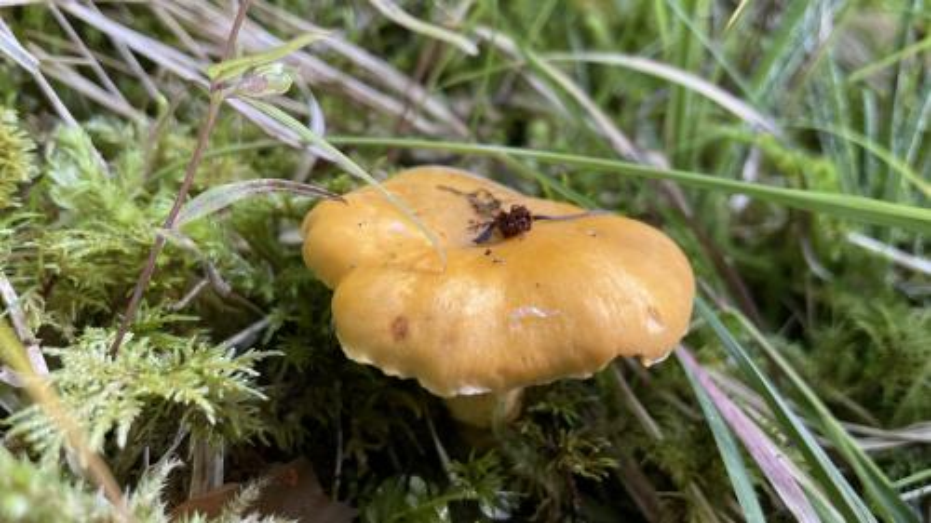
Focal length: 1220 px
Q1. How long is the mushroom? Use a full sentence.
A1. The maximum extent of the mushroom is roughly 5.6 centimetres.

Q2. What is the depth value of the mushroom stem at pixel 486,408? Use a full sentence.
A2. In camera coordinates, the mushroom stem at pixel 486,408 has a depth of 20.1 centimetres.

Q3. What is the distance between the camera and the mushroom? Use a full sentence.
A3. The camera's distance to the mushroom comes out to 17.7 centimetres.

